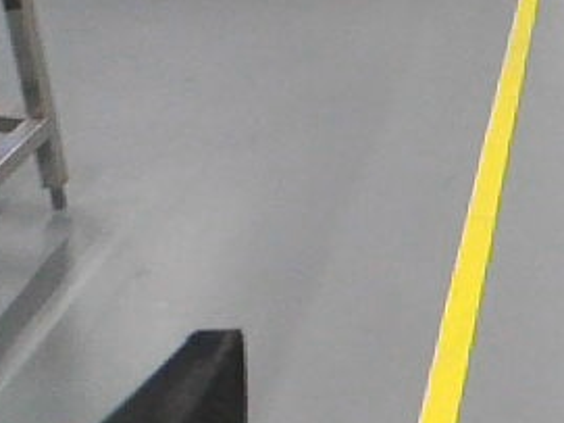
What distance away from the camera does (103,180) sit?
2040mm

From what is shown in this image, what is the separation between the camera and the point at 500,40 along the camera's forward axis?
2.54m

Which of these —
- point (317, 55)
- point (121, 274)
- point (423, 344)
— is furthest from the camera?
point (317, 55)

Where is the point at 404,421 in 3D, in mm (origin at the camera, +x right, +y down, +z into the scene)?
(167, 286, 1412)

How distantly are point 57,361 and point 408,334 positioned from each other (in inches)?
20.33

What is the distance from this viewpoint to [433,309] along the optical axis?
5.250ft

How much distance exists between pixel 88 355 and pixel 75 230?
1.157ft

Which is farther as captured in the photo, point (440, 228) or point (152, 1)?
point (152, 1)

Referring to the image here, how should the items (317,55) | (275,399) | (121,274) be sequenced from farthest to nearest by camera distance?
(317,55)
(121,274)
(275,399)

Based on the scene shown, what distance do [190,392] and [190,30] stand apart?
8.573ft

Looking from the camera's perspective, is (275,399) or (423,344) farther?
(423,344)

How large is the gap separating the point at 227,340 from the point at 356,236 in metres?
1.70

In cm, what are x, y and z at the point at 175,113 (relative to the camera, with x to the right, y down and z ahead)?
(-22.5, -21.1, 225.7)

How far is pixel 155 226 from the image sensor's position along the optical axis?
1889 millimetres

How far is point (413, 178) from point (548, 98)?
1.506 ft

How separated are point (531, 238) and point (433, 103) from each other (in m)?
0.58

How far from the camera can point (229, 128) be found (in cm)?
219.1

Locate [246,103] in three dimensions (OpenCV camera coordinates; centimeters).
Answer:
(-7.7, -23.9, 229.6)

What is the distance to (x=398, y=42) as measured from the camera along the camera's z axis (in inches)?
101.05

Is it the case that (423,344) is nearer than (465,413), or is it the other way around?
(465,413)

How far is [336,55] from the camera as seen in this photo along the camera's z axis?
8.197 ft

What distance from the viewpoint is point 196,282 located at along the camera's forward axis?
1.74 metres

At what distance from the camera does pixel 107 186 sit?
201.5cm
